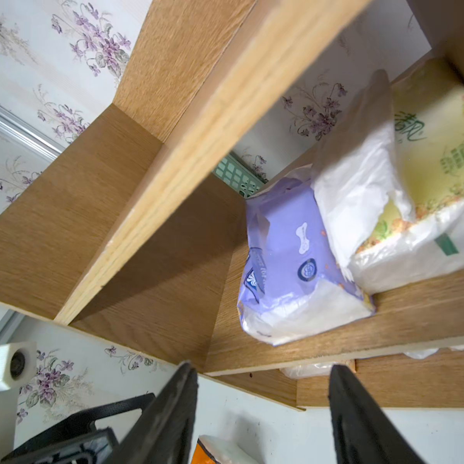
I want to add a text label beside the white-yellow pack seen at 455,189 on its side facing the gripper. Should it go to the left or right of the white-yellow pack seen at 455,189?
Left.
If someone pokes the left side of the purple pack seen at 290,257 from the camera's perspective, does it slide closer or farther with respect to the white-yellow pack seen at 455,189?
Closer.
